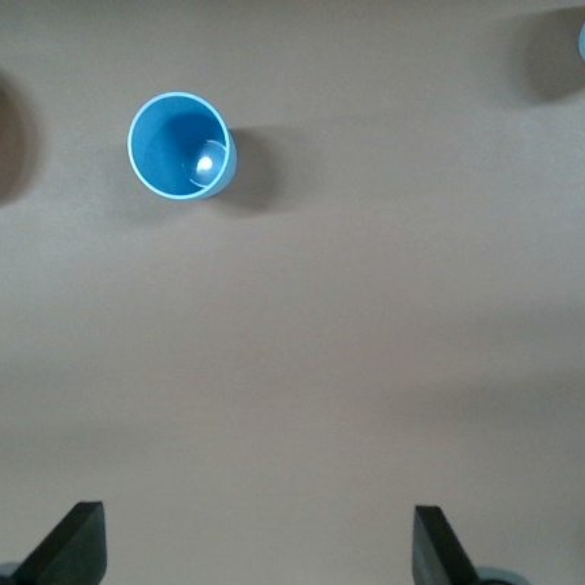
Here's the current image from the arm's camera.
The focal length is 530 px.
To line up with the brighter blue cup at (179, 141), the gripper must shift left.
The gripper, to aim squarely at the brighter blue cup at (179, 141), must move in the image up.
